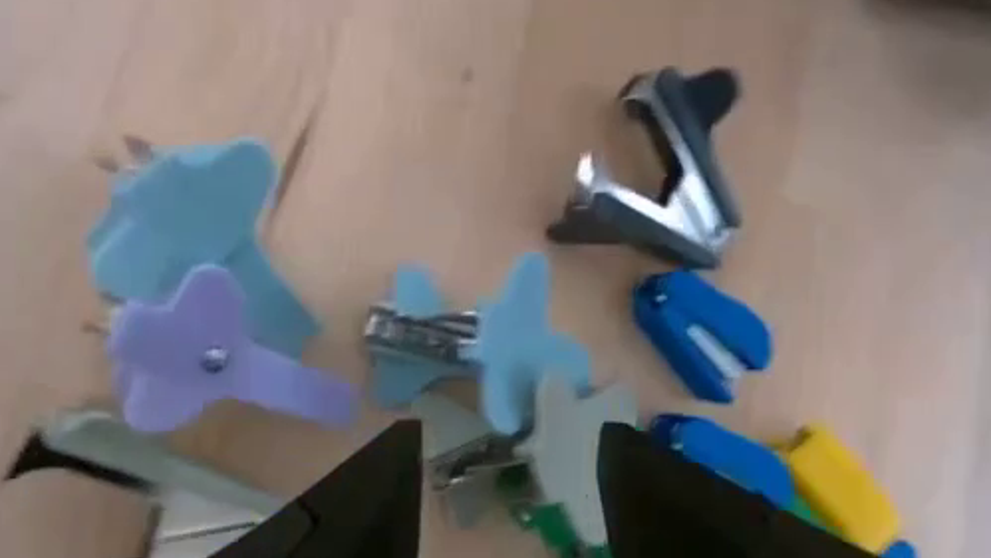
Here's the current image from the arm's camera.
Approach-axis distance from fingertips to the blue mini stapler near x=706, y=332, please. Reply in plain English.
Moving straight along its axis, the tool tip reaches the level of the blue mini stapler near x=706, y=332 after 2.7 inches.
how far left or right do the fingers have to go to be in line with the blue mini stapler near x=706, y=332
Reply in plain English.
The horizontal offset in the image from the tool tip to the blue mini stapler near x=706, y=332 is 2.2 inches to the right.
